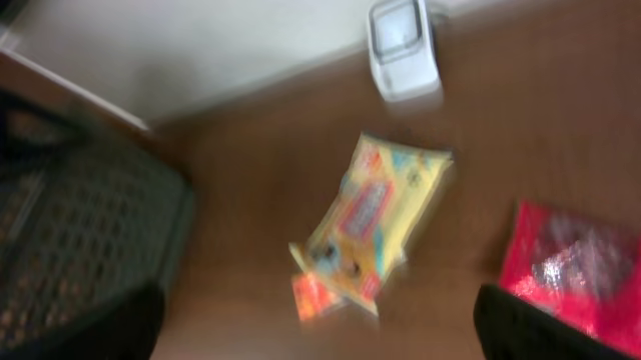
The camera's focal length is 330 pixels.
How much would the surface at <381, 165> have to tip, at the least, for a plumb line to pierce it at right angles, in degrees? 11°
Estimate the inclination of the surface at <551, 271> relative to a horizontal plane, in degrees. 8°
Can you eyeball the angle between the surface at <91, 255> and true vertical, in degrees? 3°
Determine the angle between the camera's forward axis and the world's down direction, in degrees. 45°
